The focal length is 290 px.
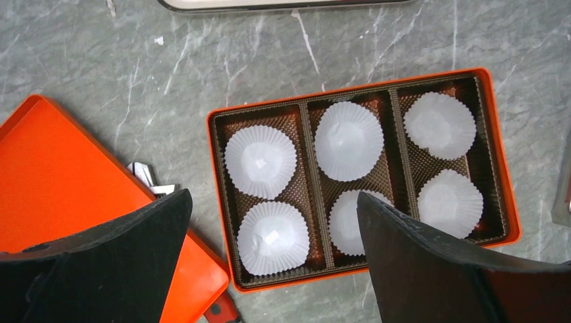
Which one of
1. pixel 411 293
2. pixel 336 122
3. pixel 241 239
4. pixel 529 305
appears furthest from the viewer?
pixel 336 122

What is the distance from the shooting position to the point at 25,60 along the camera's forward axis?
1.189 feet

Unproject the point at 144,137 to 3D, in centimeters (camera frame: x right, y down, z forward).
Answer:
(-17.6, -3.2, 36.4)

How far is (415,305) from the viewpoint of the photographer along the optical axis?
0.08 metres

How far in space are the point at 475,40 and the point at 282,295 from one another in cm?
41.8

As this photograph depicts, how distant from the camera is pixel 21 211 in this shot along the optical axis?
0.35 meters

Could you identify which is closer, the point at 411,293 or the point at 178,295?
the point at 411,293

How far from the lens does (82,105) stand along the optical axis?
363mm

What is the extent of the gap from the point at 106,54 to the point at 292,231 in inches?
12.78

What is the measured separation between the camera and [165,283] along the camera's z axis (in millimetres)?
120

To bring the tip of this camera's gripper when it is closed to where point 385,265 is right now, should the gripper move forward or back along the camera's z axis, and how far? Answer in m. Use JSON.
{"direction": "back", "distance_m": 0.042}

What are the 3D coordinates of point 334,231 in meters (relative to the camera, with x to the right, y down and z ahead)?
(0.058, 0.079, 0.336)

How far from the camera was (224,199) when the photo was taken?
317 mm

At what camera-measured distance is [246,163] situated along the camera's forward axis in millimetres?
359

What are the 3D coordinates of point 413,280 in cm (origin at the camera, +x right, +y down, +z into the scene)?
(3.8, 3.4, 8.5)

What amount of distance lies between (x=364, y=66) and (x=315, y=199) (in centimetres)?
18.7

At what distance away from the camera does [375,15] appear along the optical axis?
0.38 meters

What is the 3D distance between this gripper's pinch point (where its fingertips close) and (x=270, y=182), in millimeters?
208

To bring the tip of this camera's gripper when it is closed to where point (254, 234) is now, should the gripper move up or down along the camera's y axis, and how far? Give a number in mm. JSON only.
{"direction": "down", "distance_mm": 68}

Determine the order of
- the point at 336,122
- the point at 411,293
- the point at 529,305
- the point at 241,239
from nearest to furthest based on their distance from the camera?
the point at 529,305
the point at 411,293
the point at 241,239
the point at 336,122

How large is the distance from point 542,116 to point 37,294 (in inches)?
20.32

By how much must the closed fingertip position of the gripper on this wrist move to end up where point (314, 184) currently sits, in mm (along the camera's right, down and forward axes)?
(38, 5, 171)

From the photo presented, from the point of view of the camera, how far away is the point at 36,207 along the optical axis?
353mm

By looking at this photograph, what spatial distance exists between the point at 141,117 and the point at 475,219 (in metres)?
0.43

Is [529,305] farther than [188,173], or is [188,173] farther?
[188,173]

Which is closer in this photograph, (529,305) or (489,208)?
(529,305)

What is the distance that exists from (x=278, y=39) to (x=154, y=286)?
33.9 cm
